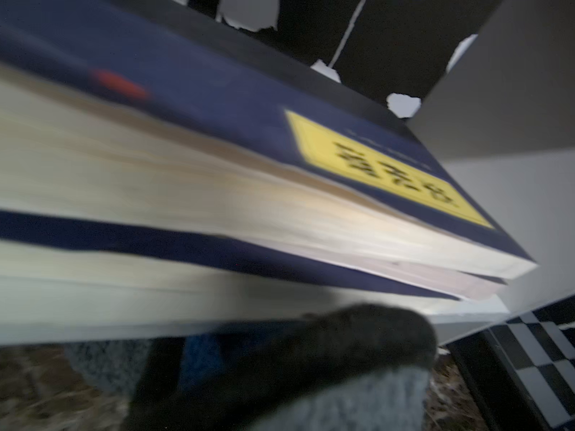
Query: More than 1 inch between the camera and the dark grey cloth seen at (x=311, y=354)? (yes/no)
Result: Yes
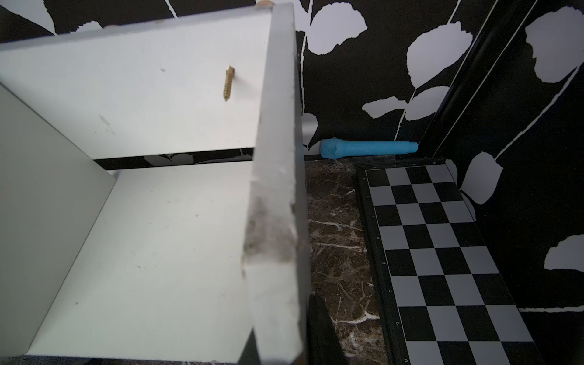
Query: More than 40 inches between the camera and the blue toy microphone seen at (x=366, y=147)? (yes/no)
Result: No
